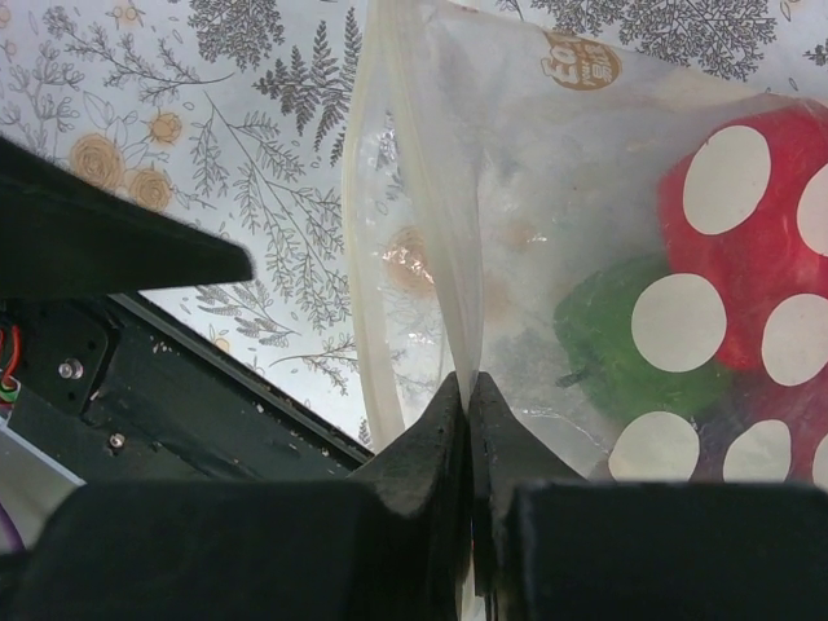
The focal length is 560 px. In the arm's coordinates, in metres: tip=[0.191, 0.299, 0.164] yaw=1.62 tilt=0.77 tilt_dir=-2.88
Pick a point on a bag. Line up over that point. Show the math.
Bag: pixel (674, 245)
Where the gripper would land: (533, 314)
Offset right in the picture ≈ 0.054 m
Offset up in the picture ≈ 0.036 m
Picture right, in the arm's axes = (cos(yaw), sin(yaw)) = (cos(1.62), sin(1.62)) = (-0.049, 0.999)
Picture up, in the arm's axes = (-sin(yaw), cos(yaw)) = (-0.999, -0.049)
Move = offset right · picture right + offset up · picture up = 0.054 · (-0.049, 0.999) + 0.036 · (-0.999, -0.049) = (-0.039, 0.052) m
New position = tip + move = (0.191, 0.299) + (-0.039, 0.052) = (0.152, 0.351) m
Length of the move = √((-0.039)² + 0.052²) = 0.065 m
Lined up before the move (within 0.02 m)? 0.065 ≥ 0.02, so no
